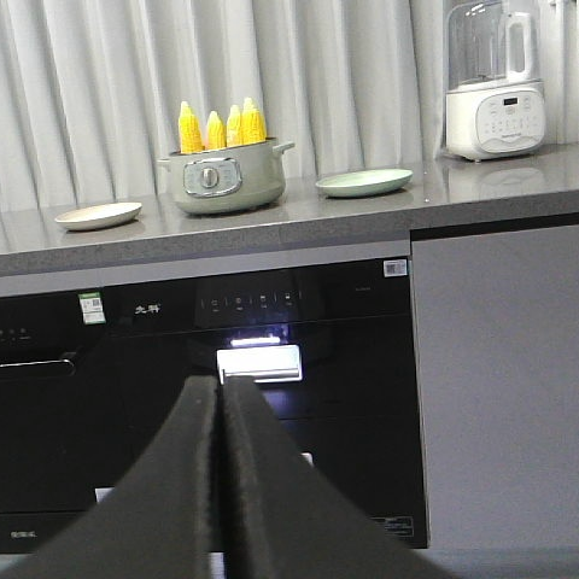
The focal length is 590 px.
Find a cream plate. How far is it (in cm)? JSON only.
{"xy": [91, 220], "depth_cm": 127.3}
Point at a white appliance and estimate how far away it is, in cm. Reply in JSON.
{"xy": [495, 103], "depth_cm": 136.5}
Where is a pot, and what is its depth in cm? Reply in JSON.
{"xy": [240, 177], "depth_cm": 118.9}
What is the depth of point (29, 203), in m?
1.851
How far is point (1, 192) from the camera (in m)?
1.857
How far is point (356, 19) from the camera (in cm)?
155.0
